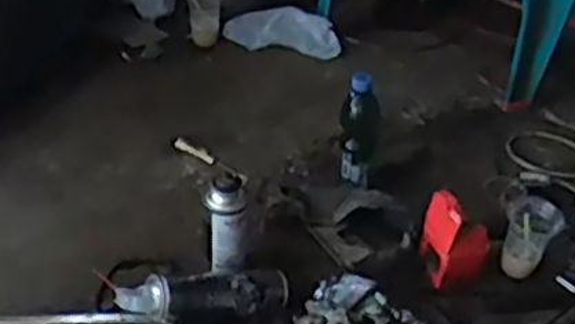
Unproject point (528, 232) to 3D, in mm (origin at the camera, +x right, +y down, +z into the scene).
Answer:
(377, 110, 1261)

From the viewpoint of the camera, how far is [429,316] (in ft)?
3.77

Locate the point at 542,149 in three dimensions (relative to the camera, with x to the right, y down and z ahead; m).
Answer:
(0.500, -0.023, 1.593)

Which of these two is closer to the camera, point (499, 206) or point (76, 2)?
point (499, 206)

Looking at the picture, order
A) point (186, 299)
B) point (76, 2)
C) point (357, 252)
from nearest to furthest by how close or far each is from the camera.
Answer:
1. point (186, 299)
2. point (357, 252)
3. point (76, 2)

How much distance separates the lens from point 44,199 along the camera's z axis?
1.47 meters

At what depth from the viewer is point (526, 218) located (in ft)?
4.01

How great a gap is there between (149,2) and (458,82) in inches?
28.36

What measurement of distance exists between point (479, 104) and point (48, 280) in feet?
3.15

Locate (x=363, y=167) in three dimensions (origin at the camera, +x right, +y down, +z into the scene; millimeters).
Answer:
(127, 10, 1364)

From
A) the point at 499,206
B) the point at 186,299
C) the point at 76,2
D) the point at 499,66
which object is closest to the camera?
the point at 186,299

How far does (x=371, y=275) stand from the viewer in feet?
3.95

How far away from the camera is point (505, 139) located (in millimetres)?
1612

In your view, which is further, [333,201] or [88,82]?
[88,82]

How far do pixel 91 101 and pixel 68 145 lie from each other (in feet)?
0.43

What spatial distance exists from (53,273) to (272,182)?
1.301 feet

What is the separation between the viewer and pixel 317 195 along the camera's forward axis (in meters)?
1.35

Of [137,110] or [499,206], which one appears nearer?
[499,206]

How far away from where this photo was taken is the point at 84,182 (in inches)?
58.75

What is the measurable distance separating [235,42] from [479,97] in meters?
0.56

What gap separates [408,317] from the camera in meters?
1.14

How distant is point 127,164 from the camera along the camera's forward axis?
1.51 m

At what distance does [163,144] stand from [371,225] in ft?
1.48
